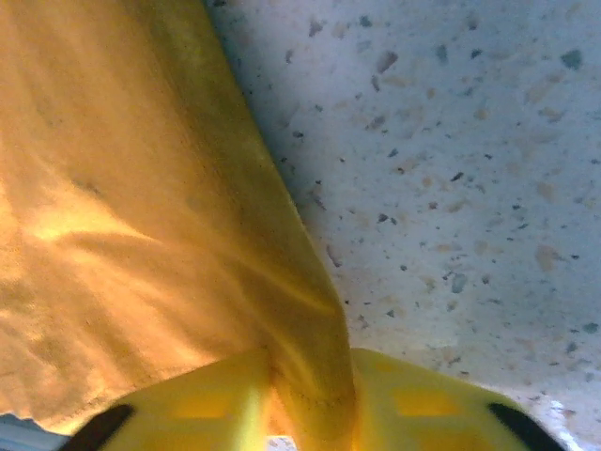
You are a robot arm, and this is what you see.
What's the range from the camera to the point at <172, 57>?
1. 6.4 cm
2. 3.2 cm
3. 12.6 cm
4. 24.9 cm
1

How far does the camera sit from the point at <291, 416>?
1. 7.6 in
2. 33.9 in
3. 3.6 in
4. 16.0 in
3

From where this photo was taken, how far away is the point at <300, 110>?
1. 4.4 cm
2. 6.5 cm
2

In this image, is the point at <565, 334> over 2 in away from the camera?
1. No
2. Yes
2

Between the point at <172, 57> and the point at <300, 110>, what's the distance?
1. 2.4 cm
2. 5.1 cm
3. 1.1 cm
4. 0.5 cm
1

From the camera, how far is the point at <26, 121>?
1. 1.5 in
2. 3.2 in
2

